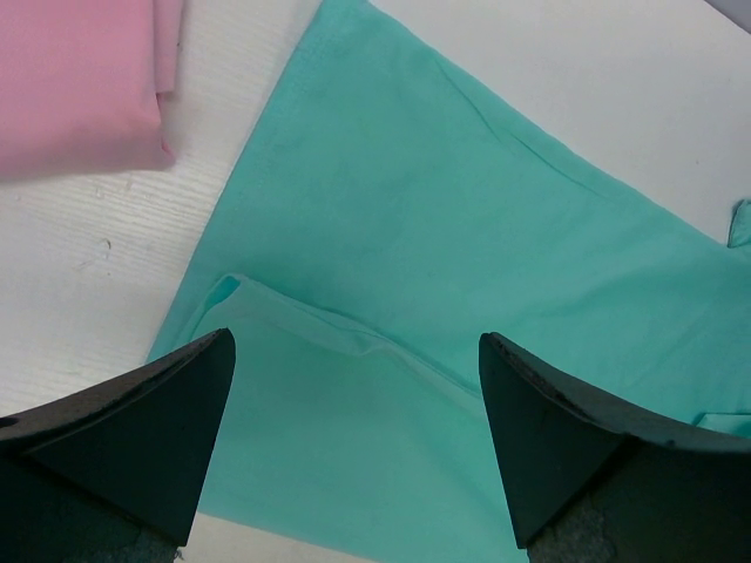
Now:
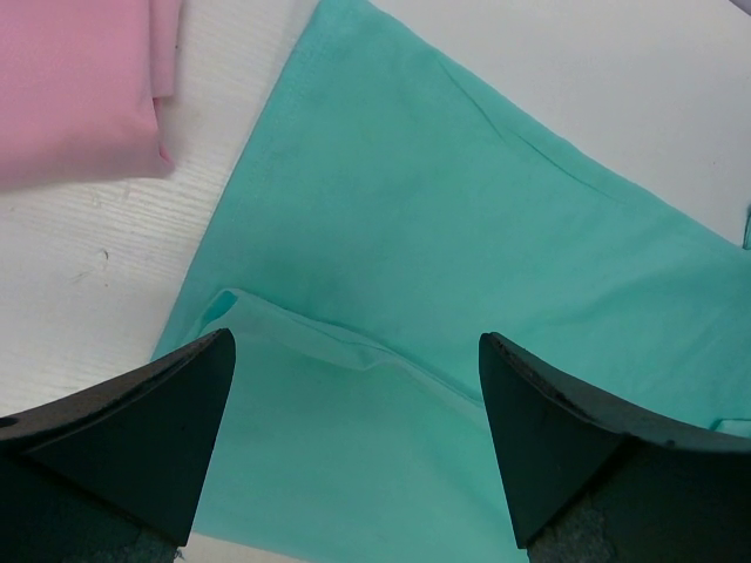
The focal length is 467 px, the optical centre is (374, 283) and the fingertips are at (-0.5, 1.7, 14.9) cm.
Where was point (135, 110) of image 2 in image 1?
[139, 105]
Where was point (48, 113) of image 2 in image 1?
[55, 106]
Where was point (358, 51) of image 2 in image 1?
[359, 50]
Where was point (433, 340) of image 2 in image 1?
[427, 329]
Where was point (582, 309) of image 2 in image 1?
[572, 302]
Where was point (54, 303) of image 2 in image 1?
[58, 290]
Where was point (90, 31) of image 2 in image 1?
[96, 28]
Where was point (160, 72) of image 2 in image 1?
[162, 68]
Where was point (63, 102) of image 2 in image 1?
[70, 96]
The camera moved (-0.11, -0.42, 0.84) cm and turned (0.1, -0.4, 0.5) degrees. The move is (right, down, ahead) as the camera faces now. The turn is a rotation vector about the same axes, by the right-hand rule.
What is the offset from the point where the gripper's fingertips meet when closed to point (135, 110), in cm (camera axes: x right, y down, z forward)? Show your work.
Match in image 1: (139, 105)
Lens distortion: small
With the camera's turn undone = (139, 105) rotated by (-0.1, 0.4, -0.5) degrees = (142, 109)
Parallax in x = 142 - 135 = 7 px, too small to triangulate
Depth ≈ 19.2 cm
Right of the camera = (x - centre x) * depth / focal length = (135 - 374) * 19.2 / 467 = -9.8 cm
Down from the camera = (y - centre y) * depth / focal length = (110 - 283) * 19.2 / 467 = -7.1 cm
From the fingertips = (right, down, depth) - fingertips = (-9.8, -7.1, 19.2) - (-0.5, 1.7, 14.9) = (-9.3, -8.8, 4.3) cm
Would closing now pinch that exact spot? no
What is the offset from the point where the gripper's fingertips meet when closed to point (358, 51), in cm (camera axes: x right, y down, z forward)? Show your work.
Match in image 1: (359, 50)
Lens distortion: small
With the camera's turn undone = (359, 50) rotated by (-0.1, 0.4, -0.5) degrees = (360, 51)
Parallax in x = 360 - 358 = 2 px, too small to triangulate
Depth ≈ 26.1 cm
Right of the camera = (x - centre x) * depth / focal length = (358 - 374) * 26.1 / 467 = -0.9 cm
Down from the camera = (y - centre y) * depth / focal length = (51 - 283) * 26.1 / 467 = -13.0 cm
From the fingertips = (right, down, depth) - fingertips = (-0.9, -13.0, 26.1) - (-0.5, 1.7, 14.9) = (-0.4, -14.7, 11.2) cm
Would closing now pinch that exact spot? no
